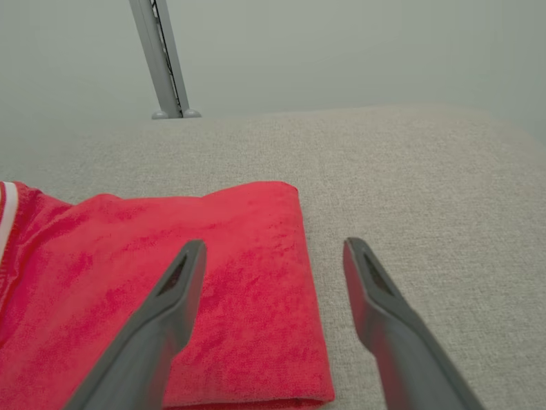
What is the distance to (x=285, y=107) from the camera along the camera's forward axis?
773 millimetres

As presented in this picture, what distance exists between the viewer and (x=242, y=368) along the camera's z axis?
16.1 cm

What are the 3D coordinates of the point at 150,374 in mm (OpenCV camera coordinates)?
(-25, 34, 67)

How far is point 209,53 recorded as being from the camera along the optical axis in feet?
2.330

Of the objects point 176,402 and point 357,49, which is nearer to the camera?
point 176,402

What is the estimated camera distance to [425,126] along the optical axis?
15.32 inches

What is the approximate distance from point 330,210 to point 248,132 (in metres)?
0.166

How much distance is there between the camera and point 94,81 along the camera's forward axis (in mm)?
734

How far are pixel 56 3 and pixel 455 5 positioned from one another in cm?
76.2

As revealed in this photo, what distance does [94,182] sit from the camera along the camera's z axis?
0.318 m

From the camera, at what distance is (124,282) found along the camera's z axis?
187 mm

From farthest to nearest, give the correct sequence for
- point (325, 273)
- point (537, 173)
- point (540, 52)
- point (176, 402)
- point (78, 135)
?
point (540, 52)
point (78, 135)
point (537, 173)
point (325, 273)
point (176, 402)

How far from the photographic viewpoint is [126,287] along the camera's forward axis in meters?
0.185

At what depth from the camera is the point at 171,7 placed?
25.99 inches

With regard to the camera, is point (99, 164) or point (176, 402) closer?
point (176, 402)

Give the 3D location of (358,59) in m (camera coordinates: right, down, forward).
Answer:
(0.176, -0.299, 0.717)

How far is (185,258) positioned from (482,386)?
0.551ft

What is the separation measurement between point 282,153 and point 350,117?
0.127 metres

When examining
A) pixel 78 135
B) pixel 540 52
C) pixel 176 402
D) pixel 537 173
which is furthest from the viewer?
pixel 540 52

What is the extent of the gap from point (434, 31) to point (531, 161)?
0.471 metres

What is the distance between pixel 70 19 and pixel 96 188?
0.550m

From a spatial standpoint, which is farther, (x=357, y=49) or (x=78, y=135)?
(x=357, y=49)

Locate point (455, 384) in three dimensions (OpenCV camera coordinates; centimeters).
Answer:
(3.4, 3.4, 6.2)
